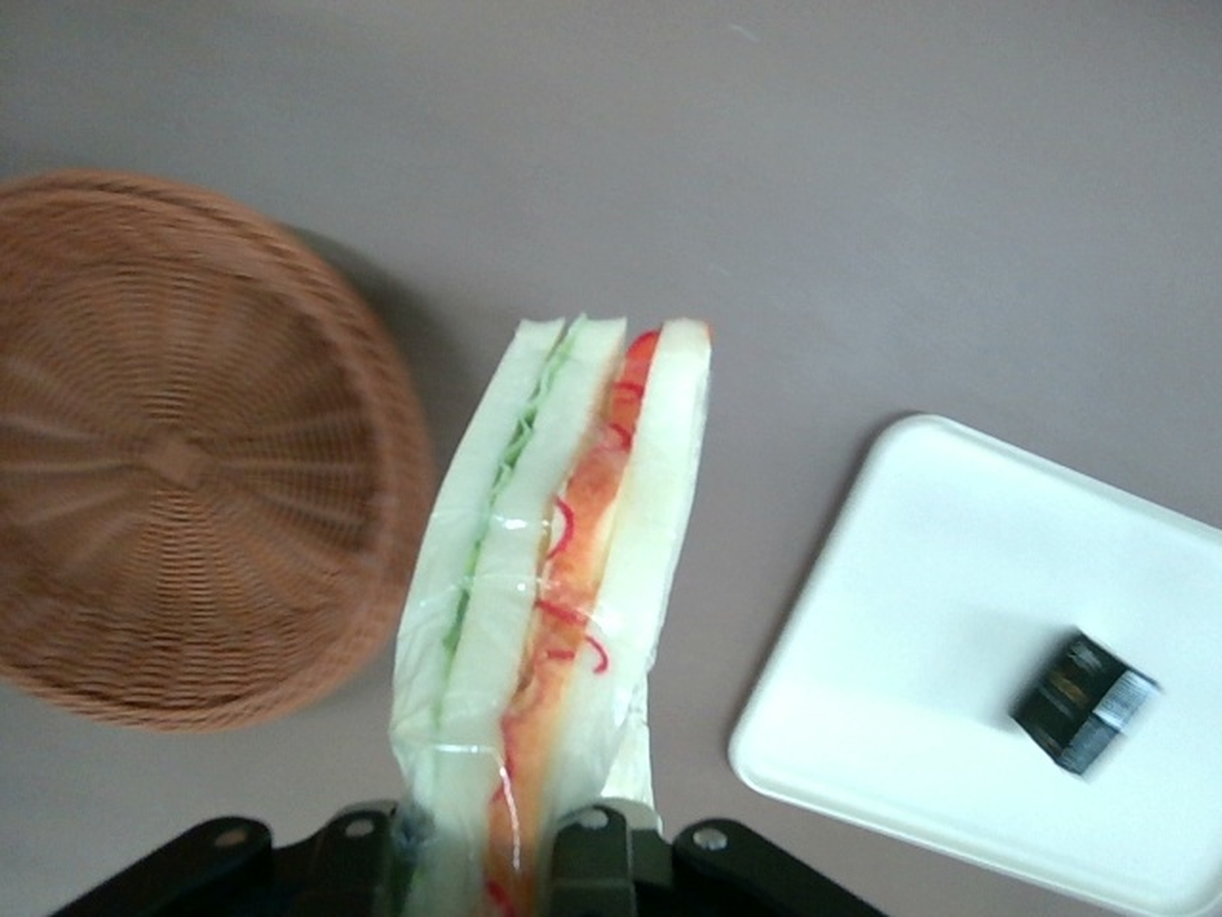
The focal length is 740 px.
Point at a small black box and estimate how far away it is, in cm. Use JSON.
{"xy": [1085, 702], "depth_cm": 43.9}
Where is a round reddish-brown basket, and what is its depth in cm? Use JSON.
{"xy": [182, 449], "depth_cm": 41.0}
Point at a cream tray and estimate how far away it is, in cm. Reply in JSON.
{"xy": [917, 631], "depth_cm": 46.8}
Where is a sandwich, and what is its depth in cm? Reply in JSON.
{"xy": [554, 593], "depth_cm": 12.7}
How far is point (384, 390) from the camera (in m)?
0.366
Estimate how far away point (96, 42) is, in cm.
37.0
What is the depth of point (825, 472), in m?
0.441
